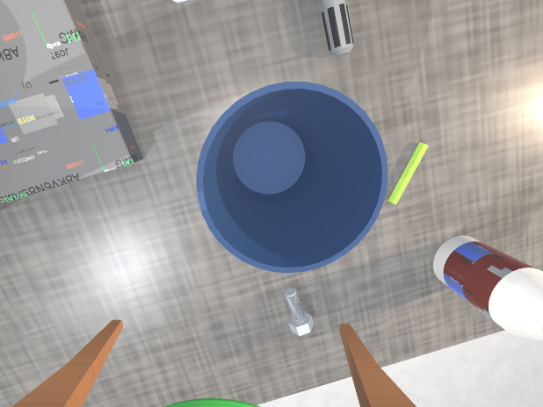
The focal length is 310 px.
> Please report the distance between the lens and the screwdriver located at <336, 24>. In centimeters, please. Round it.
It's about 22 cm away.
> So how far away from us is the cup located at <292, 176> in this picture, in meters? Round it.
Around 0.25 m.
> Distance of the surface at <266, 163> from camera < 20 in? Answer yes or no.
yes
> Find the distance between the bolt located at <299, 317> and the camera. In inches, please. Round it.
I'd say 11 in.
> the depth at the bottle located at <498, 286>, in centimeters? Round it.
About 23 cm from the camera.
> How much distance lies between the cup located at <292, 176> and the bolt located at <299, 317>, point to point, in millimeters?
About 125 mm, straight-line.
